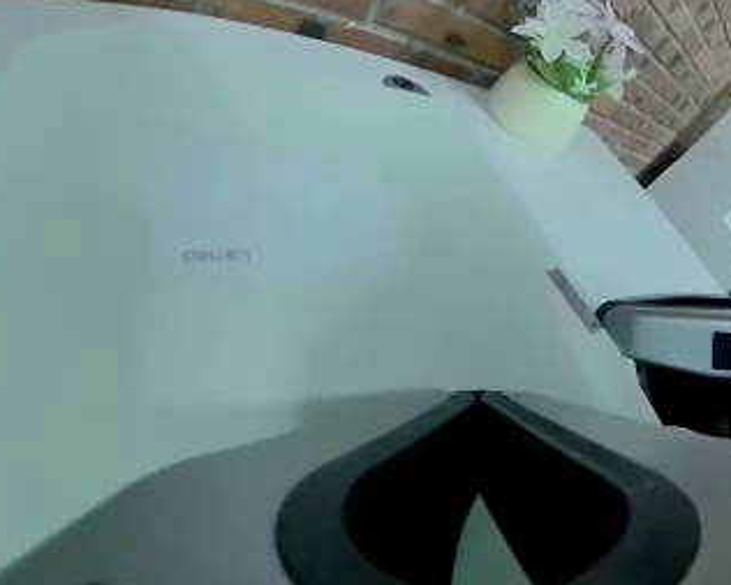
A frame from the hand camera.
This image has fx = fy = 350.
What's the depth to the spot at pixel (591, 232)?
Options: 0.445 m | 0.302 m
0.302 m
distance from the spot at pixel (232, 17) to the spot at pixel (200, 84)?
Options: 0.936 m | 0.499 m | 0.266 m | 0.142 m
0.142 m
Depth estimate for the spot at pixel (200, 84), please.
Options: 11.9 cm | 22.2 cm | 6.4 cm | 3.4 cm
22.2 cm
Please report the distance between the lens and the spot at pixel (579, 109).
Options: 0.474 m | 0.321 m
0.321 m
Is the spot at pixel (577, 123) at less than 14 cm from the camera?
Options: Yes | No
No
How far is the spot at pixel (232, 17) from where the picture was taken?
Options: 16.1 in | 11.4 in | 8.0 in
11.4 in
